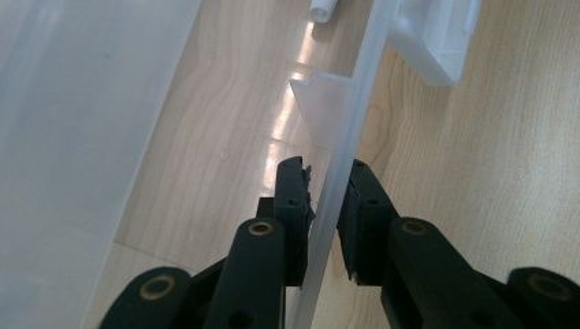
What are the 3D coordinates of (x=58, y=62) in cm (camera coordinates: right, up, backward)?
(-16.7, 7.4, -21.3)

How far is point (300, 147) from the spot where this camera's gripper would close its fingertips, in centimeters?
6.8

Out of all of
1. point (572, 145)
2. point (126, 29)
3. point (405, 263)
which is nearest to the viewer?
point (405, 263)

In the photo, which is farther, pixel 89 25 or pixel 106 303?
pixel 89 25

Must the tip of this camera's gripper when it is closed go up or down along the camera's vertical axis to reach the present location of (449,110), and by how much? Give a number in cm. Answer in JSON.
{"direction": "up", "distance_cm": 3.7}

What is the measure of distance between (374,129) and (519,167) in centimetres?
7.9

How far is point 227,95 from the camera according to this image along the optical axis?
19.1 cm

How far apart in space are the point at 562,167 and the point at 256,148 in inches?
6.56

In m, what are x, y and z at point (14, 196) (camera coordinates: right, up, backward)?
(-0.190, -0.023, -0.203)

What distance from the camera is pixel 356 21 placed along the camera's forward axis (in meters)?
0.184

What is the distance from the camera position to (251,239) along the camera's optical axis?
0.069 m

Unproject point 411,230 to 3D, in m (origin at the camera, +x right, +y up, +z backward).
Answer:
(0.029, -0.016, -0.070)

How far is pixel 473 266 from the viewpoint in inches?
6.06

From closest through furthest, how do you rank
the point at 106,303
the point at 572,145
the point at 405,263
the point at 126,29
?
the point at 405,263, the point at 572,145, the point at 106,303, the point at 126,29

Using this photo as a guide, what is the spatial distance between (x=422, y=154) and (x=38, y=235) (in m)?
0.254

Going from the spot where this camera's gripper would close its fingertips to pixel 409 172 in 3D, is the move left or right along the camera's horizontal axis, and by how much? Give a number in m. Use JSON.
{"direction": "right", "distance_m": 0.057}

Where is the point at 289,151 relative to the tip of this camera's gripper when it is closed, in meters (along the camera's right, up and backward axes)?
(-0.010, 0.014, -0.067)

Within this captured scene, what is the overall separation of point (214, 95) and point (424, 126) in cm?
13.1

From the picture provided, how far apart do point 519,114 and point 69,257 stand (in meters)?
0.292

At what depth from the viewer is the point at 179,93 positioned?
197mm

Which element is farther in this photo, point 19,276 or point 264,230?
point 19,276

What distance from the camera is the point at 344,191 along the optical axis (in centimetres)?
8.3

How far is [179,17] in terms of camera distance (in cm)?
20.6

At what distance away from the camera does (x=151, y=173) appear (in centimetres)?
19.1

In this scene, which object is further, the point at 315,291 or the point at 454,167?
the point at 454,167

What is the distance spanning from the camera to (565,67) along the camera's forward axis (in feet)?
0.530
